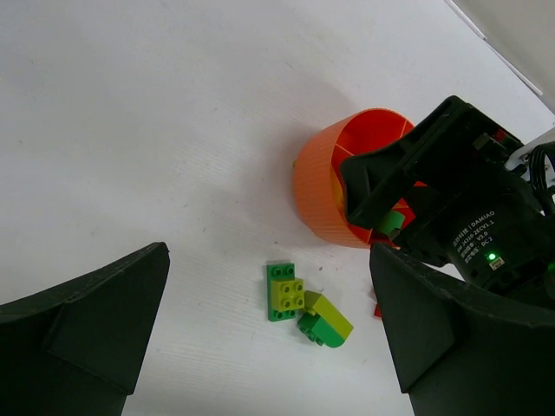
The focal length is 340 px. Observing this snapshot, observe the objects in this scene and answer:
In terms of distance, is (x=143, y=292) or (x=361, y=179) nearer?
(x=143, y=292)

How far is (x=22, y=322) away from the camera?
0.221ft

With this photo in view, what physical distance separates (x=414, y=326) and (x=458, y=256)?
0.12 metres

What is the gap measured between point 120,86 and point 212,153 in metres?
0.11

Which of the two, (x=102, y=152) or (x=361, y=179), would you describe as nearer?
(x=361, y=179)

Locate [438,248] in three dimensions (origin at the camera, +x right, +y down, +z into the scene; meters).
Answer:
(0.107, 0.024, 0.229)

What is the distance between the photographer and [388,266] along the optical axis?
0.13 m

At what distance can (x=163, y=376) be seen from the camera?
1.090ft

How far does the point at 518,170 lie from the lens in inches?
7.55

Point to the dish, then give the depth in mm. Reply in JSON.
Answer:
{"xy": [325, 185], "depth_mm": 323}

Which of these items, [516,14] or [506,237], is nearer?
[506,237]

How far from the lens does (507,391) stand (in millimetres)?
64

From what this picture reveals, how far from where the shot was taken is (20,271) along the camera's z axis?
28.4 cm

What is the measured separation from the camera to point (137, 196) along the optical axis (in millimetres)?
329

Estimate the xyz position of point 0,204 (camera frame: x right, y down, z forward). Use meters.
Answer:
(-0.233, -0.007, 0.280)

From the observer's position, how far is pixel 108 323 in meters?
0.10

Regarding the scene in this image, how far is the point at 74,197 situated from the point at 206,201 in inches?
4.81

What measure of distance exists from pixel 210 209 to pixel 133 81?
5.77 inches
